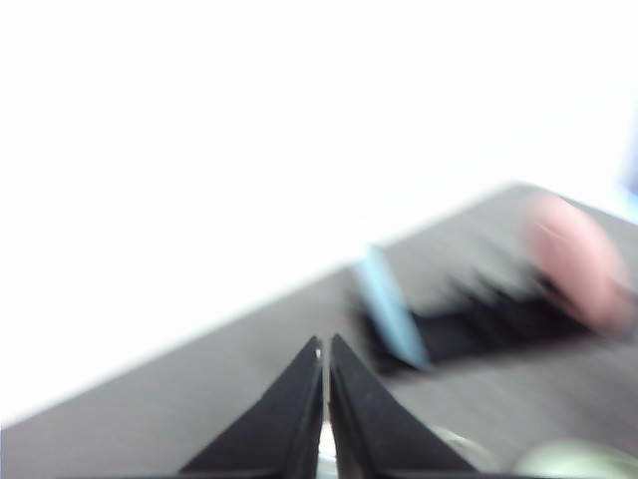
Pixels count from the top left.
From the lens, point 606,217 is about 98.0 cm away.
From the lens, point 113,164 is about 63.3 cm away.
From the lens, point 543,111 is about 111.7 cm away.
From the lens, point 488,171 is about 112.0 cm away.
